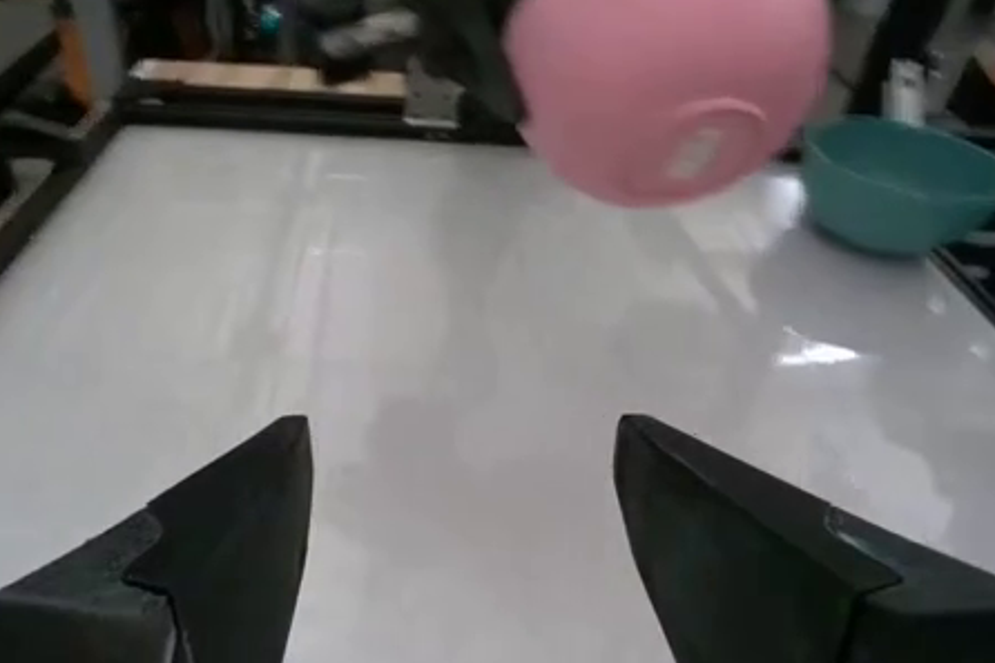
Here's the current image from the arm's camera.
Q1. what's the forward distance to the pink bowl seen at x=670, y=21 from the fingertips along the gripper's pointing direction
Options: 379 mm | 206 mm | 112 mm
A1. 206 mm

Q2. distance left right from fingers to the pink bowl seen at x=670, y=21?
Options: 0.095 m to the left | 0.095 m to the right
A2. 0.095 m to the right

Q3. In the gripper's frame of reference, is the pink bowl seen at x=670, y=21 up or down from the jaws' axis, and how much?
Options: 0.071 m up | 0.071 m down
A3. 0.071 m up

